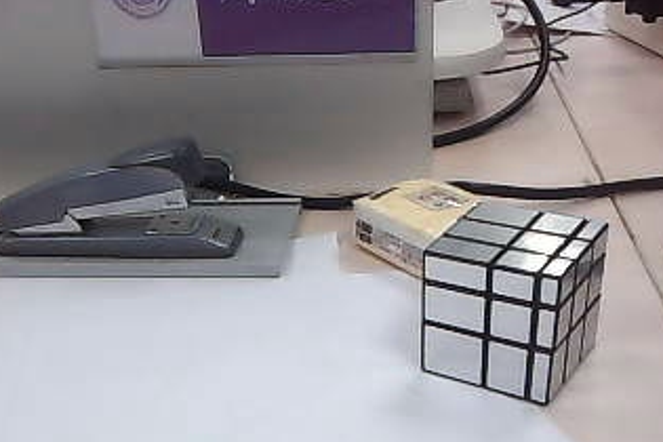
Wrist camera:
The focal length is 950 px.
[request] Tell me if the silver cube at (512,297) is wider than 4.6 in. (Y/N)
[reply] N
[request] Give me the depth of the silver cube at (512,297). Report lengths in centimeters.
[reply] 36.7 cm
